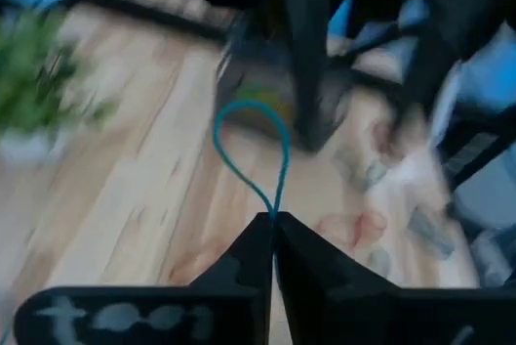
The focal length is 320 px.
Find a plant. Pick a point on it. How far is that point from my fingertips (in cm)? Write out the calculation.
Where the fingertips would meet: pixel (277, 227), depth ≈ 11.0 cm
Plant: pixel (6, 84), depth ≈ 26.2 cm
Forward = object depth - fingertip depth = 26.2 - 11.0 = 15.2 cm
Right of the fingertips ≈ -21.2 cm
Down from the fingertips ≈ -9.3 cm
Straight-line distance = √(forward² + right² + down²) = √(15.2² + (-21.2)² + (-9.3)²) = 27.7 cm
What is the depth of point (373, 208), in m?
0.458
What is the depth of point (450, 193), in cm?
51.9
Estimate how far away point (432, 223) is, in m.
0.466
